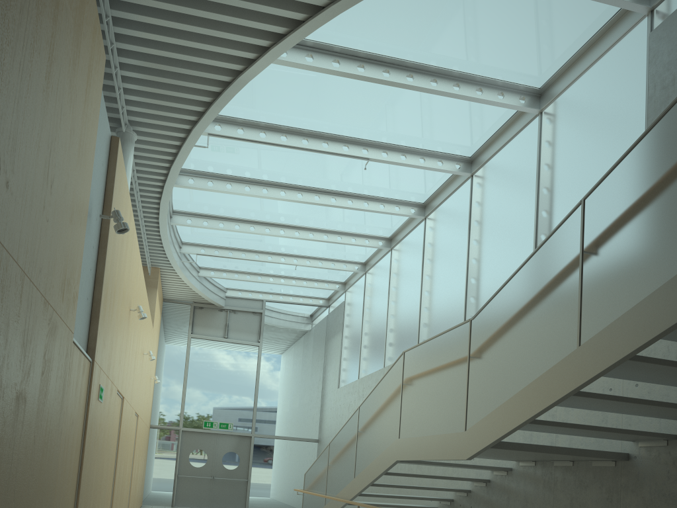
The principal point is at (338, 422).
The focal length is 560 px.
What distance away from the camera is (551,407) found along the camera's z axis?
150 inches

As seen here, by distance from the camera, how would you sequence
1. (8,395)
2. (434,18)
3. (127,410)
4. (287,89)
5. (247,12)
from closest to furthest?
(8,395), (247,12), (434,18), (287,89), (127,410)

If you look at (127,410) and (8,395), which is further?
(127,410)

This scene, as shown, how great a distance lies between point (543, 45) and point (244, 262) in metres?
8.82

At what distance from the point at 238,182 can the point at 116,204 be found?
15.0 ft

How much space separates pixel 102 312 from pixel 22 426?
2.48m

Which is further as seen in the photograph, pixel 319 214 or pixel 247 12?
pixel 319 214

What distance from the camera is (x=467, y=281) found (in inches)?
334

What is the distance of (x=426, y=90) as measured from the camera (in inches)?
260

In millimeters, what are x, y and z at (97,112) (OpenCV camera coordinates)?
(-1714, -2199, 3994)

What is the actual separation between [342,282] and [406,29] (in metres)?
9.22

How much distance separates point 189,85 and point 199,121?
2.00 feet

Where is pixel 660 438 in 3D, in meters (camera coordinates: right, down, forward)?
(2.66, 0.14, 4.65)

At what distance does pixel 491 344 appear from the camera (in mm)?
4602

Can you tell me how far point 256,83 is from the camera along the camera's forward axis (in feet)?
22.5

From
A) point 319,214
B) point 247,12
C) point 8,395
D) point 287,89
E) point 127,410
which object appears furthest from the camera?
point 319,214

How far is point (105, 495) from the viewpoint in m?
6.65

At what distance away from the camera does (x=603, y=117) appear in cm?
589

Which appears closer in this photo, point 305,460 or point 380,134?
point 380,134

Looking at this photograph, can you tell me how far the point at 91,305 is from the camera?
4928mm

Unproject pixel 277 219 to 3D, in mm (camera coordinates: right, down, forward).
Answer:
(-1199, -3976, 11009)

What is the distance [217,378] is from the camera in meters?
15.8

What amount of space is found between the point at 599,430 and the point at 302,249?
31.4 feet
